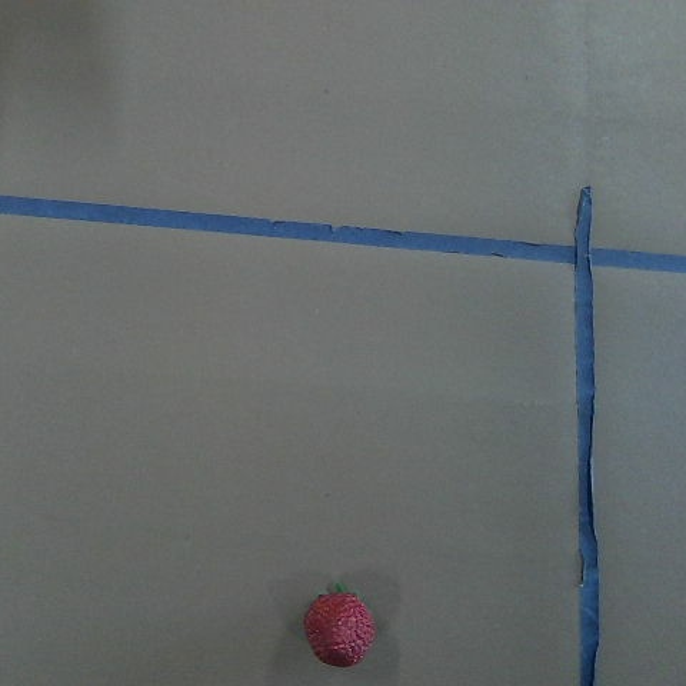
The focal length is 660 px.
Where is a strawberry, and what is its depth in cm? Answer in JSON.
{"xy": [339, 629], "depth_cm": 28.1}
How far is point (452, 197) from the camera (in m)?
0.354
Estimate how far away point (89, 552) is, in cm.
30.9
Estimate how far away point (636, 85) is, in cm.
37.4
